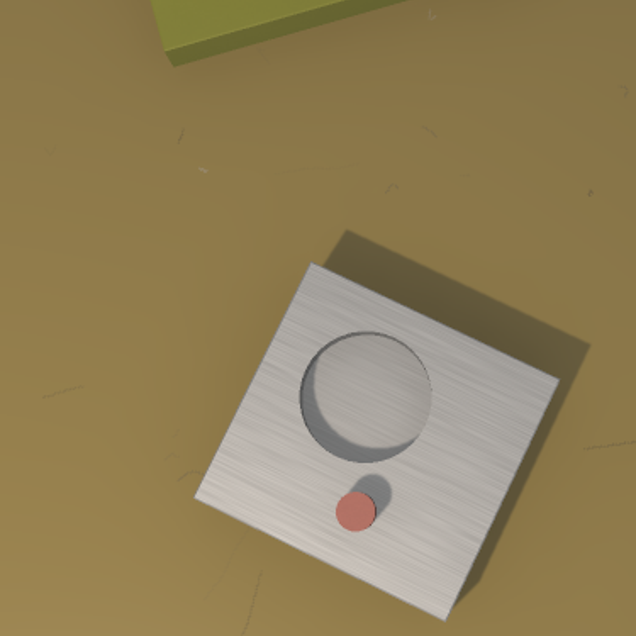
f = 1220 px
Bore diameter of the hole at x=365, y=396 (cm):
4 centimetres
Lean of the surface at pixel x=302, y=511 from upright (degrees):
90°
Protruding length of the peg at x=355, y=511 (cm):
1 centimetre
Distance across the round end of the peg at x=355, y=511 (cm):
1 centimetre
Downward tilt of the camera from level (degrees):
80°
